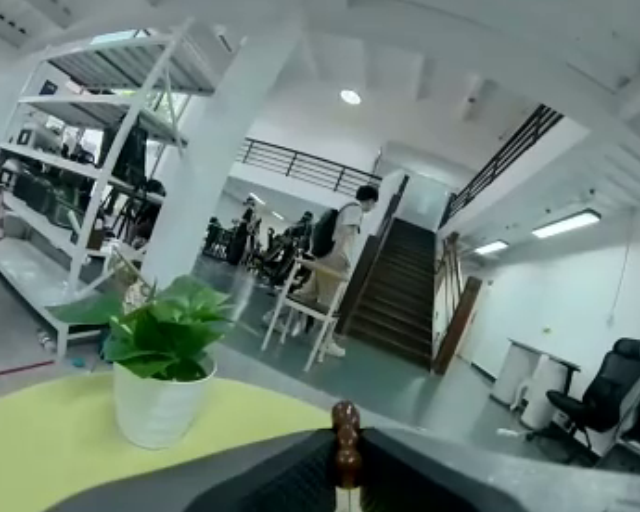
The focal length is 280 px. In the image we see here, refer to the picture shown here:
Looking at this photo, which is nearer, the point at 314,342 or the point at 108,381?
the point at 108,381

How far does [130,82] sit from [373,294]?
3692 millimetres

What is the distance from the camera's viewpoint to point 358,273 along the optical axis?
3.250 m

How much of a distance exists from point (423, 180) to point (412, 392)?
5.352 metres

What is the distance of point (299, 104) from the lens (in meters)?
6.851

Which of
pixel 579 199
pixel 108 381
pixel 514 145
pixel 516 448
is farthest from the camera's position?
pixel 514 145

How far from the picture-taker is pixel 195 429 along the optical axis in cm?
28.9

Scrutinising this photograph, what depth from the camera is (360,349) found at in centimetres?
284.3

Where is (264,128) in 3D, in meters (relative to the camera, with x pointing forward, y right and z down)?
(7.036, -1.455, -3.324)

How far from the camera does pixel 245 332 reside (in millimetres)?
2042

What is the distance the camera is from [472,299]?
9.606 ft

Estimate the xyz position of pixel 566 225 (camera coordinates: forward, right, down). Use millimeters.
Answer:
(2449, 2676, -401)

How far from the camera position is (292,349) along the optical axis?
2062mm

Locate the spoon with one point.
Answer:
(344,446)

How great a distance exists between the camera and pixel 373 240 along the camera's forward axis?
10.684 feet

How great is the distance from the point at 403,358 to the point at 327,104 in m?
6.270

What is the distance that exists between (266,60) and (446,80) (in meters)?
5.079

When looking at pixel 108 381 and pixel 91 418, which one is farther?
pixel 108 381
